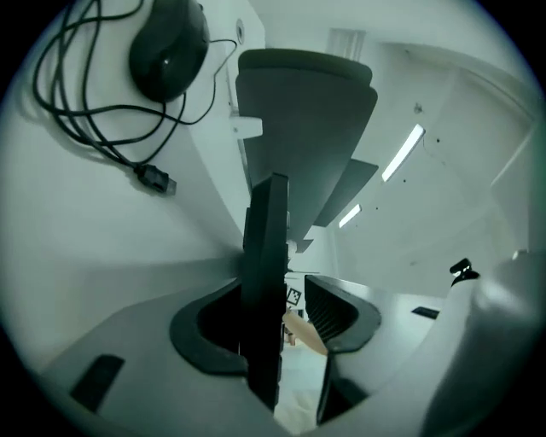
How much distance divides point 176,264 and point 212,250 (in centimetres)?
7.5

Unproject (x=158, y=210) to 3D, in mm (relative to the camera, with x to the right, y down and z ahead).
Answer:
(-94, -4, 82)

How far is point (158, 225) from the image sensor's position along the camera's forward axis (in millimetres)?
83

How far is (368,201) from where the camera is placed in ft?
10.64

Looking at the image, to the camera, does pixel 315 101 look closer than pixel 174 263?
No

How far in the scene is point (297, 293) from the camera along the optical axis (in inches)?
16.65

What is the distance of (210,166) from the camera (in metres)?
0.16

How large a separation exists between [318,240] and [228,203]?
480.4 cm

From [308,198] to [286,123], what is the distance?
9.35 inches

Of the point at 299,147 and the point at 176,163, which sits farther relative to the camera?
the point at 299,147

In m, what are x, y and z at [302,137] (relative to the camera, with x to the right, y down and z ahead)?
(0.053, -0.153, 0.229)

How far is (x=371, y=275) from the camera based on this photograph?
288.4 cm

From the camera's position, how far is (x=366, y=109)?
15.8 centimetres

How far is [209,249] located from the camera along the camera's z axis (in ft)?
0.56

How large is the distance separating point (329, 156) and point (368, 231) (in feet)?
13.15

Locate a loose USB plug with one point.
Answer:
(153, 177)

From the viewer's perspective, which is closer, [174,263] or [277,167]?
[174,263]

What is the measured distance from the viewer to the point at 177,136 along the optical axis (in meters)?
0.09
